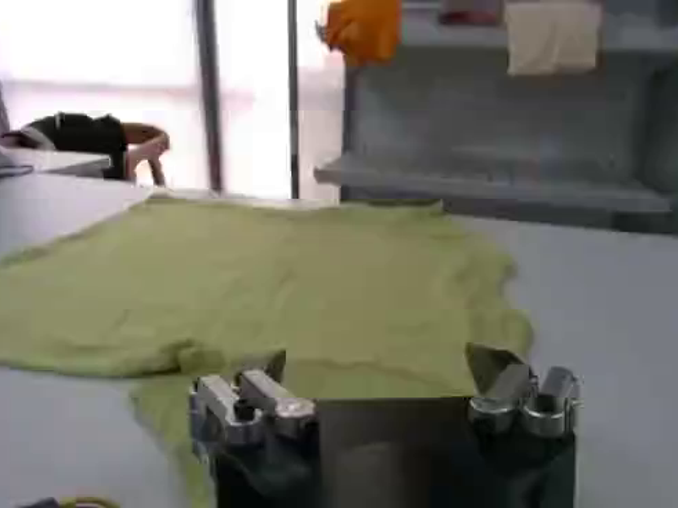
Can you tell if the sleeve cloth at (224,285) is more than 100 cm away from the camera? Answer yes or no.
no
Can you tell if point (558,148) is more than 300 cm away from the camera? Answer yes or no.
no
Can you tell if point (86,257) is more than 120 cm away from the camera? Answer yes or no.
no
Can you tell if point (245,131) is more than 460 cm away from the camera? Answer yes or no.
no
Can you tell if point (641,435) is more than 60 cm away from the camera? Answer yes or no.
no
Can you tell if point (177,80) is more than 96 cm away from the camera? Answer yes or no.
yes
